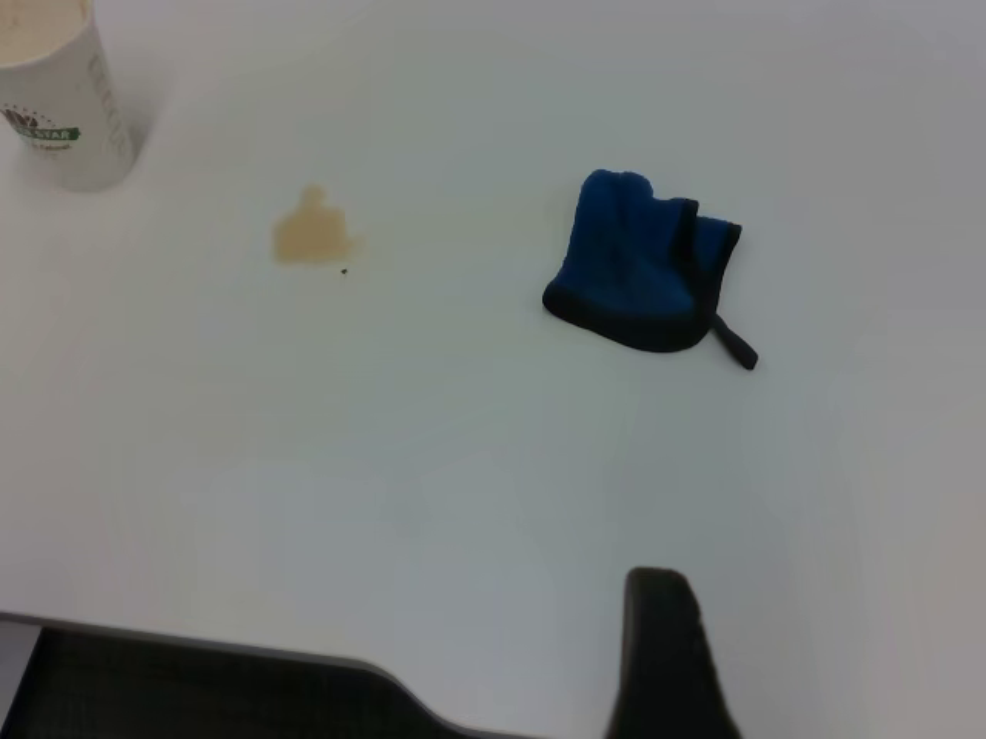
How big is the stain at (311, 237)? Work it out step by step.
Physical size: about 5.3 cm
Endpoints: (286, 263), (340, 209)
Apparent size = sqrt((340 - 286)^2 + (263 - 209)^2) = 76 px
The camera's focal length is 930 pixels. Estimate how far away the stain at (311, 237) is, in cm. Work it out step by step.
Distance from the camera = focal length * physical size / apparent size = 930 * 5.3 / 76 = 64.9 cm
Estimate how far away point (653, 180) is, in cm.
63.6
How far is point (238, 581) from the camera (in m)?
0.494
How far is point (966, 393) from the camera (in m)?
0.542
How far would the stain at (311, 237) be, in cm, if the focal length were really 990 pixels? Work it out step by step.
Distance from the camera = focal length * physical size / apparent size = 990 * 5.3 / 76 = 69.0 cm
